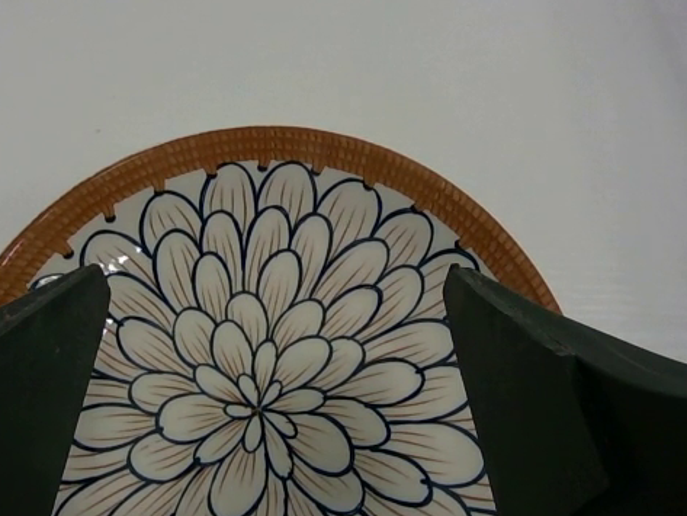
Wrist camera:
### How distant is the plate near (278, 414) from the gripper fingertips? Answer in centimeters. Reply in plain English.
The plate near (278, 414) is located 6.8 centimeters from the end effector's fingertips.

